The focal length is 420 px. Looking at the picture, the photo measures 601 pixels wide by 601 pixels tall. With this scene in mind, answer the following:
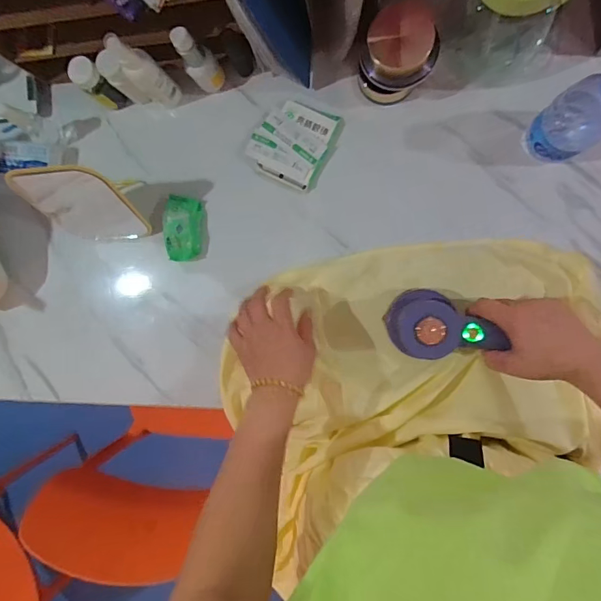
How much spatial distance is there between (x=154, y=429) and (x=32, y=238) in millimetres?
518

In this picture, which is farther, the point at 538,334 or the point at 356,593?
the point at 538,334

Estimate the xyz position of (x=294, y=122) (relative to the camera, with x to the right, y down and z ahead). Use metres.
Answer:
(-0.007, -0.234, 0.552)

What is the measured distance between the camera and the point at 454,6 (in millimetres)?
493

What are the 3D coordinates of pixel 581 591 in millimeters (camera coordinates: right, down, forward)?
(132, 137, 199)

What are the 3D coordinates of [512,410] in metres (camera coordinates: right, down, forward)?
(0.249, 0.129, 0.495)

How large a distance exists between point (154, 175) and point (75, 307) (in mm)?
229

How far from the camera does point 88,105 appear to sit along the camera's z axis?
0.666 meters

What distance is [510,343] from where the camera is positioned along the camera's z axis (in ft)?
1.428

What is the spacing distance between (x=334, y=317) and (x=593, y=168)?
363 mm

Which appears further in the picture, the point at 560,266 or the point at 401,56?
the point at 560,266

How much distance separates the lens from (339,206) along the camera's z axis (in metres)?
0.556

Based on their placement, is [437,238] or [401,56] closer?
[401,56]

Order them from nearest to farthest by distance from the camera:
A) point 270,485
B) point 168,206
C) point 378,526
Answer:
point 378,526, point 270,485, point 168,206

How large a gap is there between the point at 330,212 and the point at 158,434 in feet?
2.287

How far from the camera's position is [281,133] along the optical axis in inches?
21.82

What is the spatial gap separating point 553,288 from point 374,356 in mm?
234

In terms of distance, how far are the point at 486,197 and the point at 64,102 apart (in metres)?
0.629

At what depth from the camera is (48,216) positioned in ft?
2.052

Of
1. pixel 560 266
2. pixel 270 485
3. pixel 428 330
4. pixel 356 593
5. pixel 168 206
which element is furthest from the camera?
pixel 168 206

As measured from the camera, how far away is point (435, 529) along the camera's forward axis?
0.789 ft

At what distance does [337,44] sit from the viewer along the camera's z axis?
0.542 metres

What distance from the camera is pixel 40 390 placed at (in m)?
0.643
